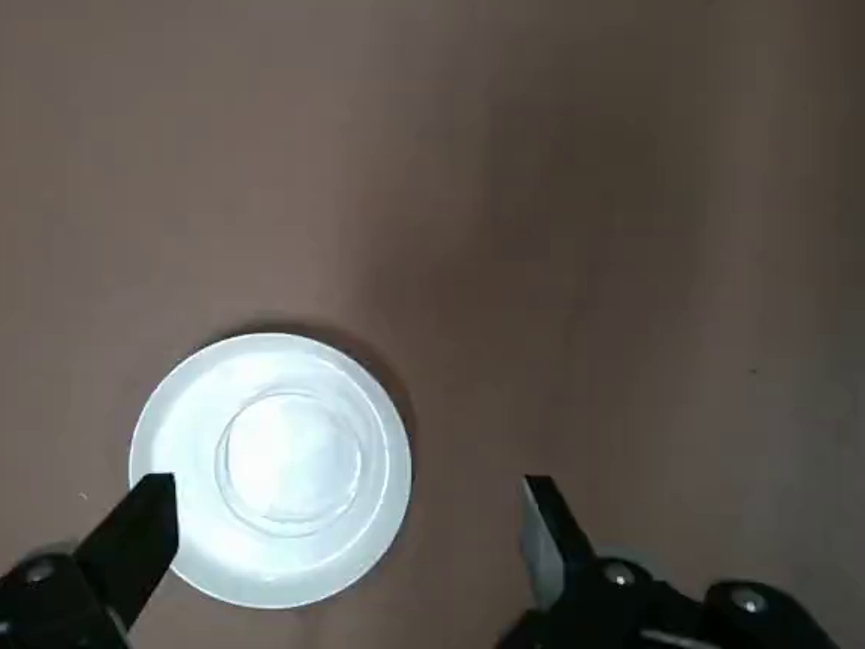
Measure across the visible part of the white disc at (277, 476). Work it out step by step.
Actual size ≈ 18.1 cm
Opposite edges: (213, 345), (334, 591)
Size in the image = √((334 - 213)² + (591 - 345)²) = 274 px
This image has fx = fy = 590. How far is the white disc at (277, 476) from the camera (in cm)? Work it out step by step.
Distance = focal length · actual size / size in the image = 590 · 18.1 / 274 = 39.0 cm
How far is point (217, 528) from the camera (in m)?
0.394
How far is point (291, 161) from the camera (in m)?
0.390
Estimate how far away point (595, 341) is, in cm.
40.1
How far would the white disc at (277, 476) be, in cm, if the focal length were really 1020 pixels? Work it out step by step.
Distance = focal length · actual size / size in the image = 1020 · 18.1 / 274 = 67.4 cm
